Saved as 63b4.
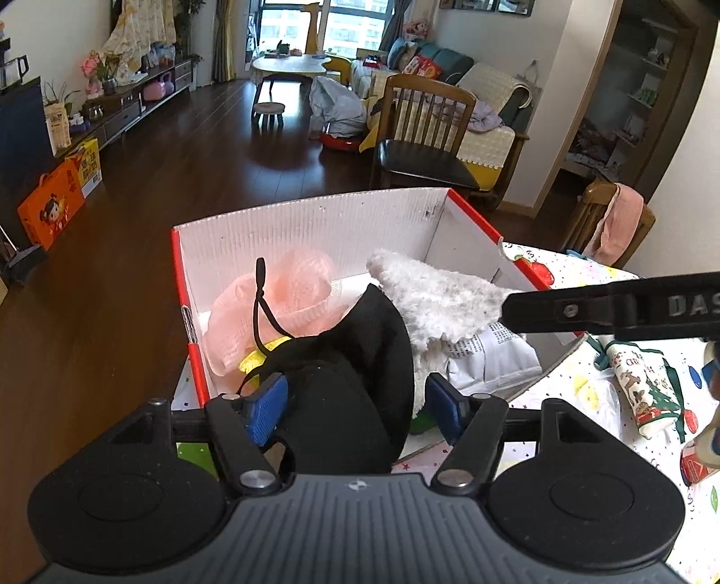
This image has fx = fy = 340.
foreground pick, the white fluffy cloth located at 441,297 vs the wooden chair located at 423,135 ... white fluffy cloth
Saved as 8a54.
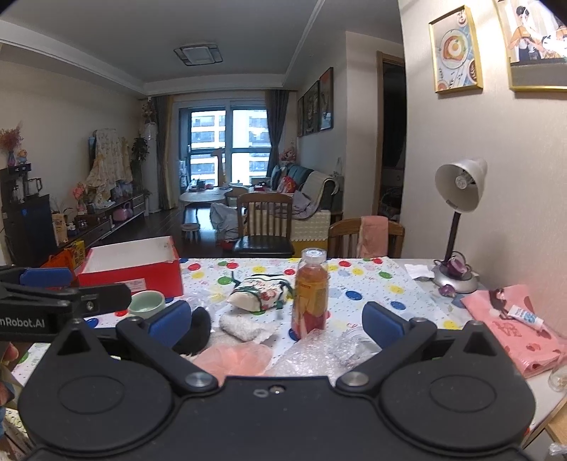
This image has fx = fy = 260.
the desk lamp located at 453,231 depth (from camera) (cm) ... 71.6
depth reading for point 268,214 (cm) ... 213.9
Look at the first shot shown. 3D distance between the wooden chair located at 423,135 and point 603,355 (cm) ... 143.9
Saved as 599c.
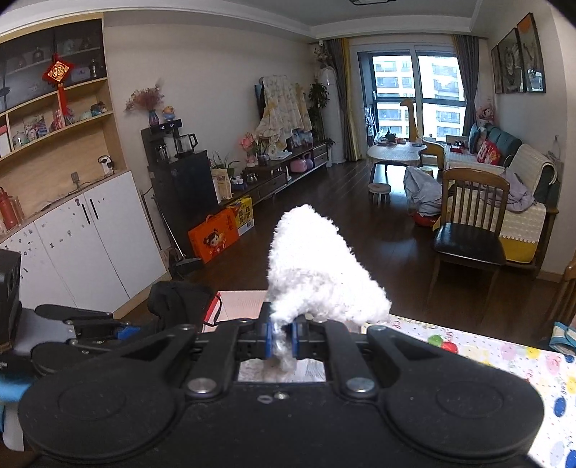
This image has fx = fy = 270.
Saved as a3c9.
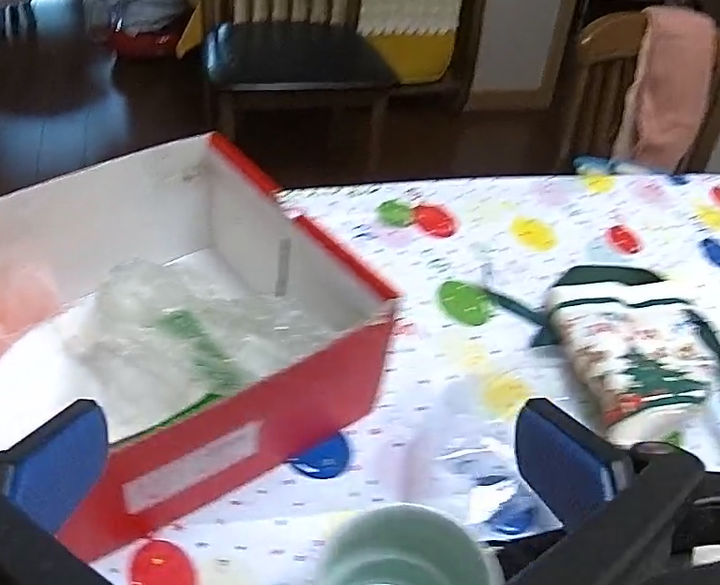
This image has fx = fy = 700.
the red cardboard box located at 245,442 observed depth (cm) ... 36.5
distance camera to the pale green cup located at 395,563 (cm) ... 35.1
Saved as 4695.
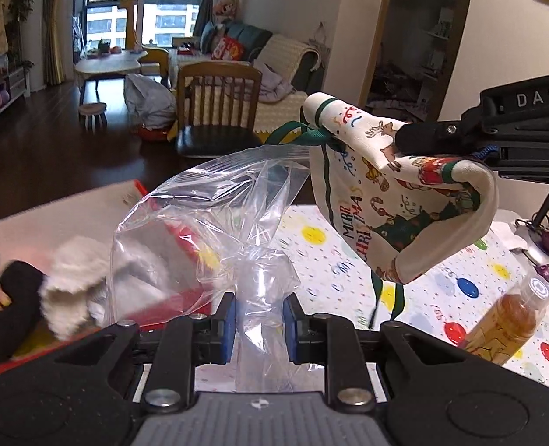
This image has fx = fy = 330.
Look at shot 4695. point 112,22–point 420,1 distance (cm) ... 397.1
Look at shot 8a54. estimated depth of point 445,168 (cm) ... 55.4
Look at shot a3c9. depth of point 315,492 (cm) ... 40.9
